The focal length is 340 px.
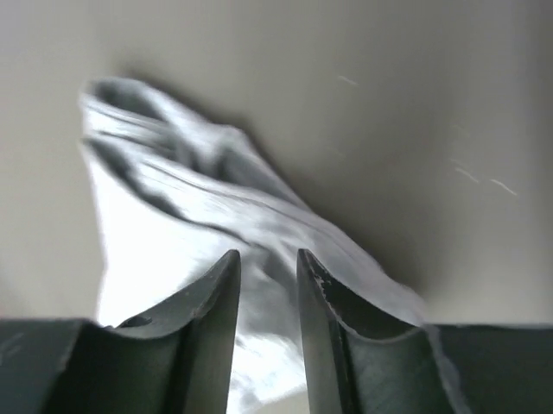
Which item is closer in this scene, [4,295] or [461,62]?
[461,62]

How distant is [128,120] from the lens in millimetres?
166

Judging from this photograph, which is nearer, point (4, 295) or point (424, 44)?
point (424, 44)

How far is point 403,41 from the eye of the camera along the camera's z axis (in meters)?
0.11

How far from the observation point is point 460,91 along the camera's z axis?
0.359 feet

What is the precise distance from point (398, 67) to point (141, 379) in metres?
0.12

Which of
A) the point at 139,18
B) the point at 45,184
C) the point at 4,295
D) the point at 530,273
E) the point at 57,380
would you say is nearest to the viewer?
the point at 57,380

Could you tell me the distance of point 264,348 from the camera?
0.605 feet

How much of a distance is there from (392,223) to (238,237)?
0.233 ft

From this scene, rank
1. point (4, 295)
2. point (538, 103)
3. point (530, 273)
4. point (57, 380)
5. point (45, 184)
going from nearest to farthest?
point (57, 380), point (538, 103), point (530, 273), point (45, 184), point (4, 295)

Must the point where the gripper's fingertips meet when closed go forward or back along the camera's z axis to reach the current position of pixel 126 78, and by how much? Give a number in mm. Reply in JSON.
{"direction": "forward", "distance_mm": 25}

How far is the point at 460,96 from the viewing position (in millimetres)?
110

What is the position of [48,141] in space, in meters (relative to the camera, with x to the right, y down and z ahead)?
(-0.160, -0.048, 0.235)

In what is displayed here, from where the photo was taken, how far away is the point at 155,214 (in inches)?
6.76

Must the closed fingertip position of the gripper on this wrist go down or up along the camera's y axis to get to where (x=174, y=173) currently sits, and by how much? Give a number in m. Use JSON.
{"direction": "up", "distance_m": 0.038}

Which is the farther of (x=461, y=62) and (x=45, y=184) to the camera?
(x=45, y=184)

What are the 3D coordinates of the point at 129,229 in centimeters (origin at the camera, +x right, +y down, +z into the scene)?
(-8.1, 1.1, 18.6)

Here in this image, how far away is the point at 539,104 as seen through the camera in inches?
3.99

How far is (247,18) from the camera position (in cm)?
13.1

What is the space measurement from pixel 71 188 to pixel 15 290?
272 millimetres

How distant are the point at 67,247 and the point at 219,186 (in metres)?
0.21

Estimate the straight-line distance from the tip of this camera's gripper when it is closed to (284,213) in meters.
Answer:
0.02

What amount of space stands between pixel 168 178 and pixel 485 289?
147 millimetres

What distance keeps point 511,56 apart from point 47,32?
0.22 meters

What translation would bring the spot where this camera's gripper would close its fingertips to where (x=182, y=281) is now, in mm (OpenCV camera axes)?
(-45, 18, 28)

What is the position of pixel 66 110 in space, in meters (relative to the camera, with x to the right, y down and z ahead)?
(-0.132, -0.062, 0.211)

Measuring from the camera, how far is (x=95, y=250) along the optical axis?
0.27 meters
